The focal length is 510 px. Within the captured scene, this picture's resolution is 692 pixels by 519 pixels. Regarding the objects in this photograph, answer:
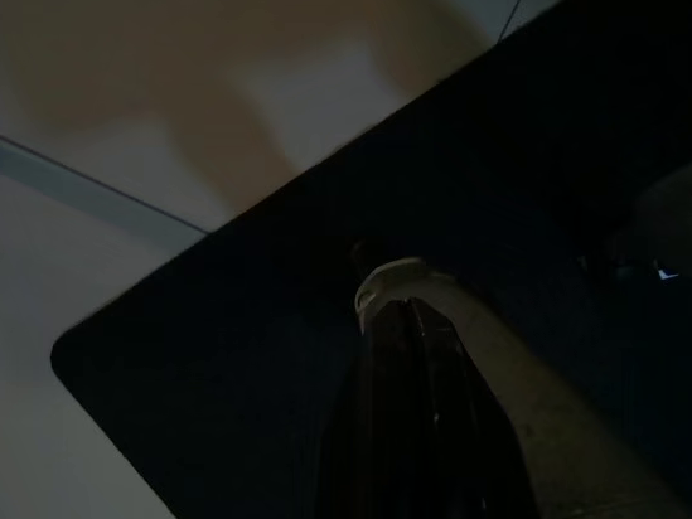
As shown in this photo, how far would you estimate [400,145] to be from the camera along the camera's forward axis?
0.61m

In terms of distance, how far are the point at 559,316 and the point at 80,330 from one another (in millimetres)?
601

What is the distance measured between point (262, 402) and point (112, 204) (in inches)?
12.06

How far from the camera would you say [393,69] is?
1.939ft

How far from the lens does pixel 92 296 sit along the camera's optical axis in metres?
0.63

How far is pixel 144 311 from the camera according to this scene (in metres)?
0.64

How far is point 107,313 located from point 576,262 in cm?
58.5

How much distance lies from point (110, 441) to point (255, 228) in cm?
33.4

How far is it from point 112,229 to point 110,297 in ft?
0.27

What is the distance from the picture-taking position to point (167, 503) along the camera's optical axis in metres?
0.68

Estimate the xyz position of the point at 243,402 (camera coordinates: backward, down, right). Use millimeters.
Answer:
(-654, 183, -129)

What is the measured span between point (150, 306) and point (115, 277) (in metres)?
0.05

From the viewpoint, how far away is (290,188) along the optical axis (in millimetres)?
618

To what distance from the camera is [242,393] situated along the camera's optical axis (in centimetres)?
65.3

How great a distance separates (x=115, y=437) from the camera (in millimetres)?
663

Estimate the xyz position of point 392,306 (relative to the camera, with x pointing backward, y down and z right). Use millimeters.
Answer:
(-99, 9, 9)

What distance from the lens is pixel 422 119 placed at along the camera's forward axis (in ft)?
1.99

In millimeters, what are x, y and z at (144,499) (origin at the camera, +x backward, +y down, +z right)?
(-673, 314, -263)
